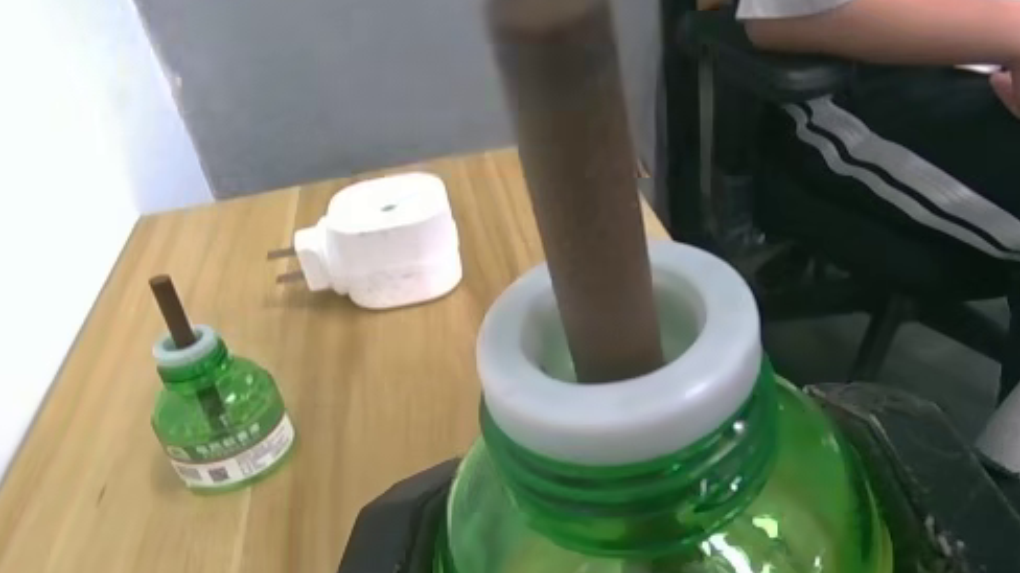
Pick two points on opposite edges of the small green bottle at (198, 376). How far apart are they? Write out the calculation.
Physical size: about 7.3 cm
Endpoints: (151, 281), (251, 481)
Apparent size = sqrt((251 - 151)^2 + (481 - 281)^2) = 224 px
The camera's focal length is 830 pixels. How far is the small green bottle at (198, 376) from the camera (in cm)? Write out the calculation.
Distance = focal length * physical size / apparent size = 830 * 7.3 / 224 = 27.0 cm
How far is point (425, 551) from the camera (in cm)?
7.7
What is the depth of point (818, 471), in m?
0.07
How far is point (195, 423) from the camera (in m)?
0.27
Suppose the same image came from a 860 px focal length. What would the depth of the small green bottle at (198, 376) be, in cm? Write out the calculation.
Distance = focal length * physical size / apparent size = 860 * 7.3 / 224 = 28.0 cm
